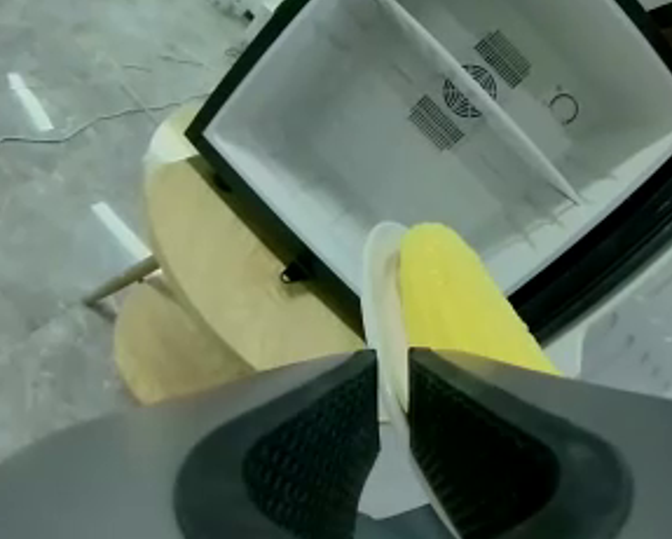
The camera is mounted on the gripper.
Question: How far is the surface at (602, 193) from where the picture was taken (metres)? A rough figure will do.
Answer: 0.31 metres

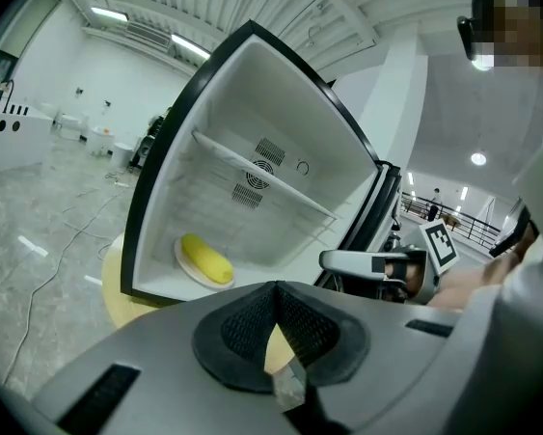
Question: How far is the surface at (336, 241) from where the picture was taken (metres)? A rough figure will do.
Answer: 0.34 metres

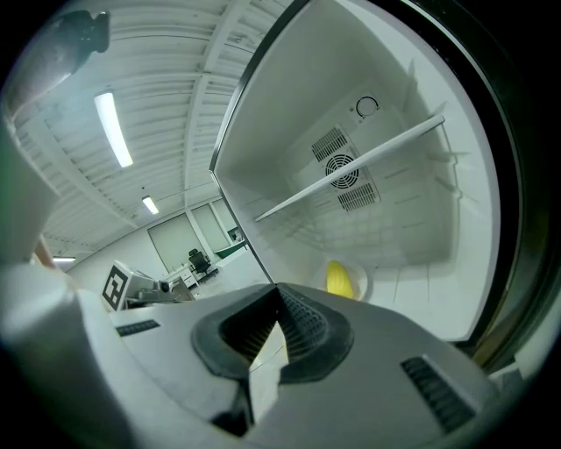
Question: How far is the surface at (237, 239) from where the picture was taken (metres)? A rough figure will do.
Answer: 5.05 metres

